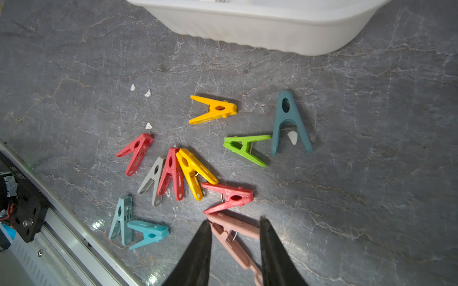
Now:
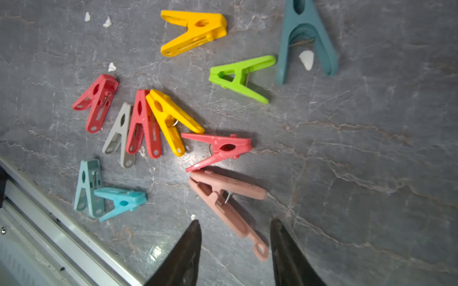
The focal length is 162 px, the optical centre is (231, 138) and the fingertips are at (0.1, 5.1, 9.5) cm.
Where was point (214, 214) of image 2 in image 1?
[224, 248]
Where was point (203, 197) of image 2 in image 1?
[216, 234]
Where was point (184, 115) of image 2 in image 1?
[203, 170]
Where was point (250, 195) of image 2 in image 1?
[252, 235]
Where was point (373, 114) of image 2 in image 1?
[339, 180]
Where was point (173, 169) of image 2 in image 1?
[192, 209]
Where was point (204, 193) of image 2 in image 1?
[217, 232]
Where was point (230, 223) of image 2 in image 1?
[236, 257]
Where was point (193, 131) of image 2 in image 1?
[210, 183]
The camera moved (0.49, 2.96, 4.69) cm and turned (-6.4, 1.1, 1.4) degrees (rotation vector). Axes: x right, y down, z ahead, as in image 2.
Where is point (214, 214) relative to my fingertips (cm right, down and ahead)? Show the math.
Same point in image 1: (224, 248)
Lens distortion: small, but non-square pixels can throw off triangulation
Depth ~ 13.3 cm
Right of the camera ~ -1.4 cm
Down from the camera ~ 5.8 cm
From the fingertips = (right, down, depth) - fingertips = (-1.4, 5.8, 13.3) - (0.1, 5.1, 9.5) = (-1.5, 0.7, 3.8) cm
Between the fingers? no
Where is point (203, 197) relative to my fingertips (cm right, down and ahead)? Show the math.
Same point in image 1: (216, 234)
Lens distortion: small, but non-square pixels can throw off triangulation
Depth ~ 12.1 cm
Right of the camera ~ -2.1 cm
Down from the camera ~ 4.1 cm
From the fingertips = (right, down, depth) - fingertips = (-2.1, 4.1, 12.1) - (0.1, 5.1, 9.5) = (-2.2, -1.0, 2.6) cm
Between the fingers? no
